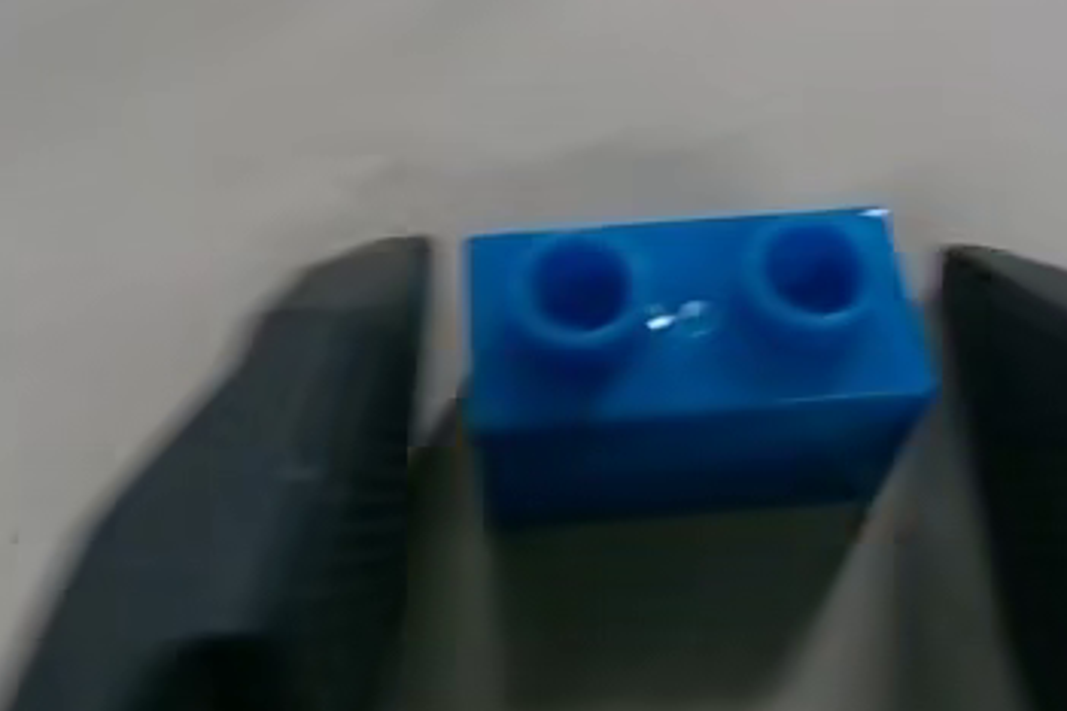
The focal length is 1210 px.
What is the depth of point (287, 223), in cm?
11.3
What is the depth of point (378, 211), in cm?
11.2
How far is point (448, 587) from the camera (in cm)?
9.3
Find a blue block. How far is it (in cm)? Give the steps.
Position in the image: (685, 363)
Opposite edges: (470, 382), (925, 348)
Span in pixels = sqrt((925 - 470)^2 + (382 - 348)^2) = 456 px
Actual span: about 3.3 cm
Distance from the camera = focal length * actual span / span in pixels = 1210 * 3.3 / 456 = 8.8 cm
